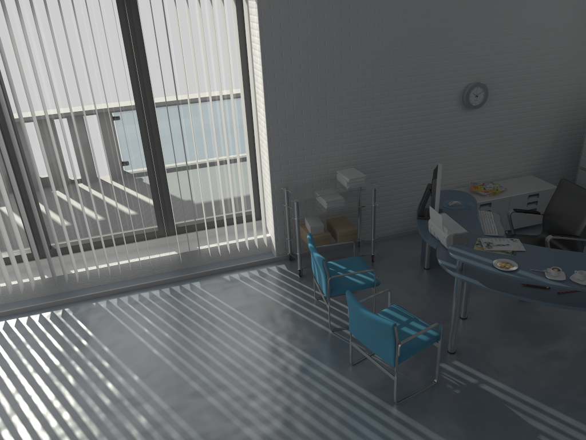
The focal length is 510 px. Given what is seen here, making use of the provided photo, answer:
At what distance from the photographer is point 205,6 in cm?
480

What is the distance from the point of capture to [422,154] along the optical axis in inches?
216

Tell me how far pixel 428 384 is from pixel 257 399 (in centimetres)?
124

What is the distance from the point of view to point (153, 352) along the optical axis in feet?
13.7

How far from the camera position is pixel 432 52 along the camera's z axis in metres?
5.05

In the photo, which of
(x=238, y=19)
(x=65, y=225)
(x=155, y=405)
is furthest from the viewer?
(x=65, y=225)

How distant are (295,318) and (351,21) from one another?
2752mm

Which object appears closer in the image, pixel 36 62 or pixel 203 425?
pixel 203 425

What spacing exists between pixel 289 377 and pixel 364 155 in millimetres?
2473

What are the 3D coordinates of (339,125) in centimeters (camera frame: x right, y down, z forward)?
(46, -94, 505)

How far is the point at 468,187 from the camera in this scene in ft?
18.9

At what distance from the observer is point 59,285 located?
5.05 m

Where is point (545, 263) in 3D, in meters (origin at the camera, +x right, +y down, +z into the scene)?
(1.83, 0.32, 3.68)

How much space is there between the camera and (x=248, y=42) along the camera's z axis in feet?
15.0

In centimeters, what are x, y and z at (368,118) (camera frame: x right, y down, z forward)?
(76, -102, 512)

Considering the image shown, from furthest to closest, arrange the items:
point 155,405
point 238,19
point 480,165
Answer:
point 480,165 → point 238,19 → point 155,405

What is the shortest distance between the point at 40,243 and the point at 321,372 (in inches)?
126

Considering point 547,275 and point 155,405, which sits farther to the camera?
point 155,405

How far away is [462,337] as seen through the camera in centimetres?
415

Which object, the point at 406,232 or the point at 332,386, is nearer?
the point at 332,386

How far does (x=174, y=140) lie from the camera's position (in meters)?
5.21

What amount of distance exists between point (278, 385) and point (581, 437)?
79.3 inches

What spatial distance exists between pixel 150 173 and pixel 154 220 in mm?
571
